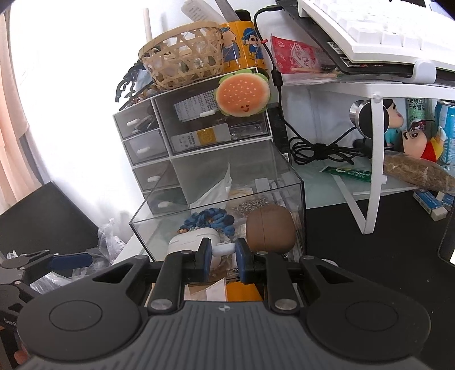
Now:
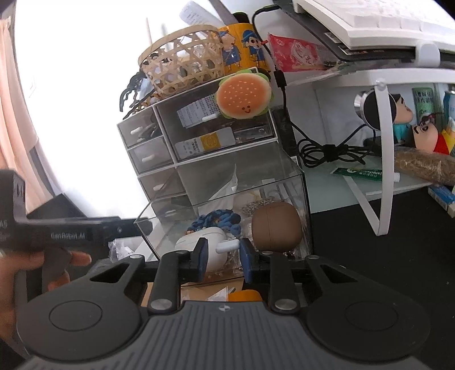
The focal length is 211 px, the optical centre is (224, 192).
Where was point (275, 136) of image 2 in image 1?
[270, 134]
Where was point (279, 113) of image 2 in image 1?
[273, 111]
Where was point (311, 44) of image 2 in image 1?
[310, 47]
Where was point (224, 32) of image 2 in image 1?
[226, 29]
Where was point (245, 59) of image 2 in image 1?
[244, 57]
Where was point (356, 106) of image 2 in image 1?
[351, 113]
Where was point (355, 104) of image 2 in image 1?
[351, 111]
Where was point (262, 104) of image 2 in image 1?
[260, 104]
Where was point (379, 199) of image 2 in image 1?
[366, 200]
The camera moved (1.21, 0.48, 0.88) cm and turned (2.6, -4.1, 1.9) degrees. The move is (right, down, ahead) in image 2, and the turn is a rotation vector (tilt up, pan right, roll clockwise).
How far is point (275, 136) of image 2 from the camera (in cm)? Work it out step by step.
Match in image 1: (270, 134)
Lens distortion: small
With the camera's turn undone = (270, 134) rotated by (-2.6, 4.1, -1.9) degrees = (284, 141)
Disparity in x = 284 - 275 = 9 px, too small to triangulate
Depth: about 25.1 cm
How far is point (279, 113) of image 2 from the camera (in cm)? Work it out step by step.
Match in image 1: (273, 111)
Lens distortion: too large to triangulate
Depth: about 30.3 cm
